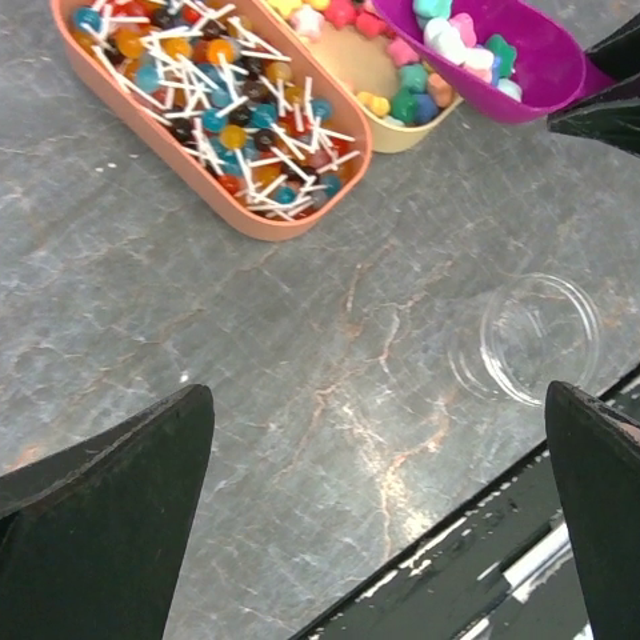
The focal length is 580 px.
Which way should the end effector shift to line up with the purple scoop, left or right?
right
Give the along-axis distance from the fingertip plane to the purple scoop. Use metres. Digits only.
0.214
